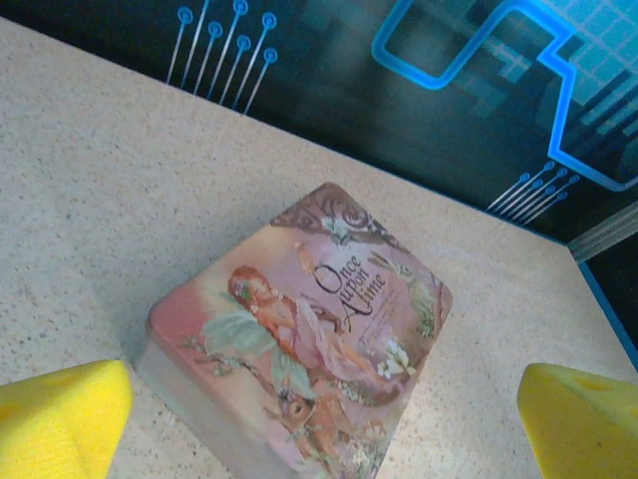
the spot at pixel 529,101 vs the spot at pixel 275,204 farther: the spot at pixel 529,101
far object the spot at pixel 520,30 vs the spot at pixel 364,297: the spot at pixel 520,30
distance from the spot at pixel 488,424 to the spot at pixel 364,297: 242 millimetres
